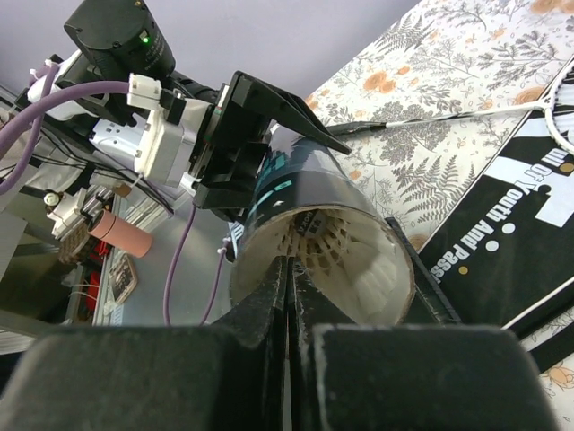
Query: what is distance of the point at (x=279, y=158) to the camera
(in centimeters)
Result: 21.9 cm
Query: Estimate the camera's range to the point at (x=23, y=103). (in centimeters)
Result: 47.9 cm
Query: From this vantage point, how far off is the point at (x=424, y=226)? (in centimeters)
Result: 43.6 cm
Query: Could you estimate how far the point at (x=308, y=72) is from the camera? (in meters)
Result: 0.782 m
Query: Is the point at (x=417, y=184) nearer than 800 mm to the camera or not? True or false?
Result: true
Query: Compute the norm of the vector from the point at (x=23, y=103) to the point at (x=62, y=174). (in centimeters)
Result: 102.8 cm
